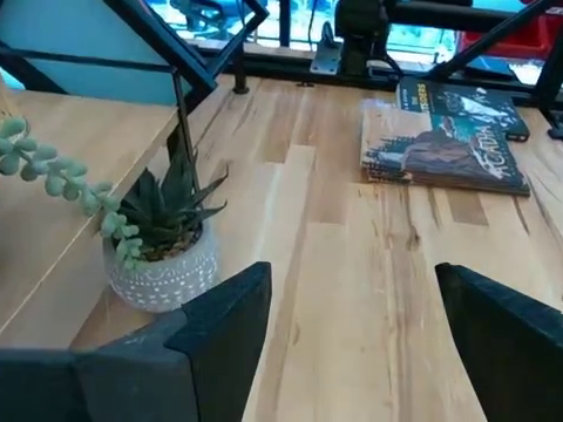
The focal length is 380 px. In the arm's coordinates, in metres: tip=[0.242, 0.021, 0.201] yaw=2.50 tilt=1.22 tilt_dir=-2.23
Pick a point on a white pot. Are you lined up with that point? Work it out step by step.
White pot: pixel (163, 253)
Going straight down, the gripper lands: below the image
Gap right in the image ≈ -0.139 m
Gap up in the image ≈ 0.147 m
Image right, in the arm's axes = (cos(yaw), sin(yaw)) = (cos(2.50), sin(2.50)) = (-0.801, 0.598)
Image up, in the arm's axes = (-sin(yaw), cos(yaw)) = (-0.598, -0.801)
Move = gap right · image right + gap up · image up = -0.139 · (-0.801, 0.598) + 0.147 · (-0.598, -0.801) = (0.023, -0.201) m
New position = tip + move = (0.242, 0.021) + (0.023, -0.201) = (0.265, -0.180) m
Length of the move = √(0.023² + (-0.201)²) = 0.202 m
Lined up (within 0.02 m)? 0.202 ≥ 0.02, so no
